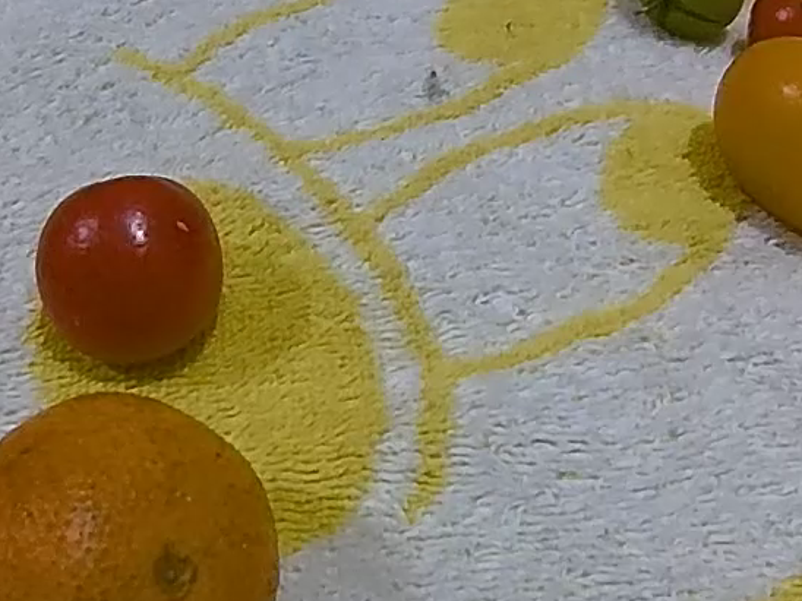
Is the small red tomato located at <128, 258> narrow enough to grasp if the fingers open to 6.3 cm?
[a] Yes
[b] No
[a]
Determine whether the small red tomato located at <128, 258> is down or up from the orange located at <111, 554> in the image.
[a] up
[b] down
[a]
